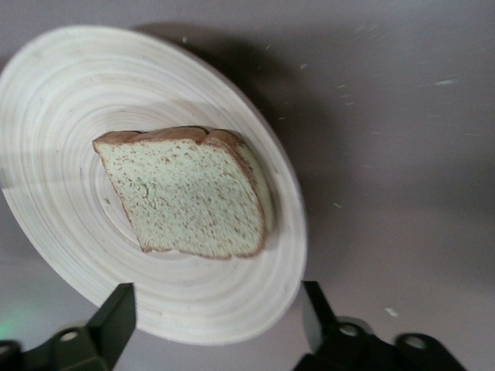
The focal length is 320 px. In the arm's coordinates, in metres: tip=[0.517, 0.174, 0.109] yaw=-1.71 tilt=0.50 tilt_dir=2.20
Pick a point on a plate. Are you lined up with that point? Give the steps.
Plate: at (81, 82)
Going straight down, the gripper lands at: (258, 220)
Gap right in the image ≈ -0.148 m
Gap up in the image ≈ 0.083 m
Image right, in the arm's axes = (cos(yaw), sin(yaw)) = (cos(-1.71), sin(-1.71)) = (-0.139, -0.990)
Image up, in the arm's axes = (-sin(yaw), cos(yaw)) = (0.990, -0.139)
Move = gap right × image right + gap up × image up = -0.148 × (-0.139, -0.990) + 0.083 × (0.990, -0.139) = (0.103, 0.135) m
Target = tip + move = (0.517, 0.174) + (0.103, 0.135) = (0.620, 0.309) m
Distance to move = √(0.103² + 0.135²) = 0.170 m
Lined up (within 0.02 m)? 0.170 ≥ 0.02, so no
